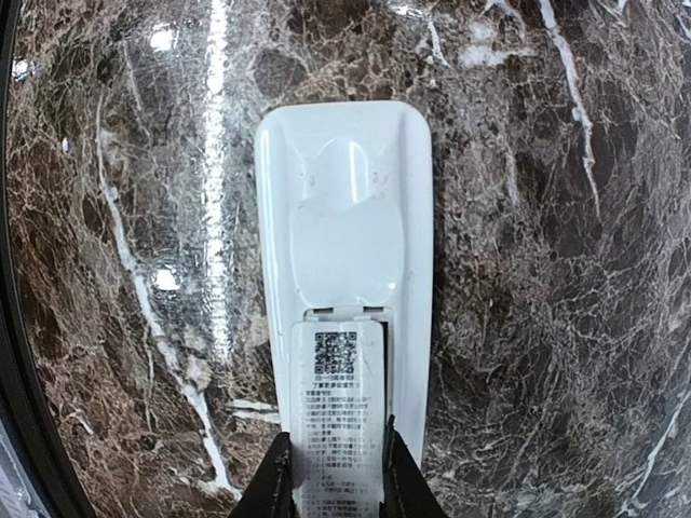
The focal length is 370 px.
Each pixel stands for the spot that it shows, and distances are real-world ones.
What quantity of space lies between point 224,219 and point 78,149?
6.8cm

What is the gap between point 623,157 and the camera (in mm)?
103

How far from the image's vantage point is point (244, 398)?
131mm

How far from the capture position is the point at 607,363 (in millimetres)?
121

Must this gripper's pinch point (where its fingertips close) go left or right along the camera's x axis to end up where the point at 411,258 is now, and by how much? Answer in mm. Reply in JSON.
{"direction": "right", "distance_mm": 20}

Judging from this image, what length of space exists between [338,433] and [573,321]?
97 millimetres

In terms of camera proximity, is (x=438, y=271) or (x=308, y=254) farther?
(x=438, y=271)

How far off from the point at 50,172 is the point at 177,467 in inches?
5.56

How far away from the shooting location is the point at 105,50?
0.104 metres

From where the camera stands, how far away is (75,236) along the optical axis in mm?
121

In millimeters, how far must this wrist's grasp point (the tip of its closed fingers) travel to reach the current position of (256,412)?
50

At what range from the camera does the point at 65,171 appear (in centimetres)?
11.5

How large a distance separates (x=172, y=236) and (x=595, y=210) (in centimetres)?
14.9

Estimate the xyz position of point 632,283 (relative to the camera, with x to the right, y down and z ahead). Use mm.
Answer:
(117, 9, 113)

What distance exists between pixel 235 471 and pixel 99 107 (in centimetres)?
15.8

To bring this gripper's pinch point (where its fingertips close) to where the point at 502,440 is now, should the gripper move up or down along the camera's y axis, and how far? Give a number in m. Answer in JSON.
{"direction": "down", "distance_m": 0.023}

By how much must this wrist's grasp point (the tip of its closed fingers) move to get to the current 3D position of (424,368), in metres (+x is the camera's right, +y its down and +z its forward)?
(0.027, -0.019, 0.013)

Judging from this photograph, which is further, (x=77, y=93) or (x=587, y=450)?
(x=587, y=450)

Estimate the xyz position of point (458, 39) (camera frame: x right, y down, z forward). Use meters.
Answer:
(0.039, -0.071, 0.100)

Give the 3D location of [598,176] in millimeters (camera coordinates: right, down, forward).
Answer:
(93, -30, 106)

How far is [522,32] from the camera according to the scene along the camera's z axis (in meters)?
0.097

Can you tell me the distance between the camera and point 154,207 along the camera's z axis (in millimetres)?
117

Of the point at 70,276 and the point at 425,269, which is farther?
the point at 70,276

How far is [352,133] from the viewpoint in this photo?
0.090m

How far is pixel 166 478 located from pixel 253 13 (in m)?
0.200
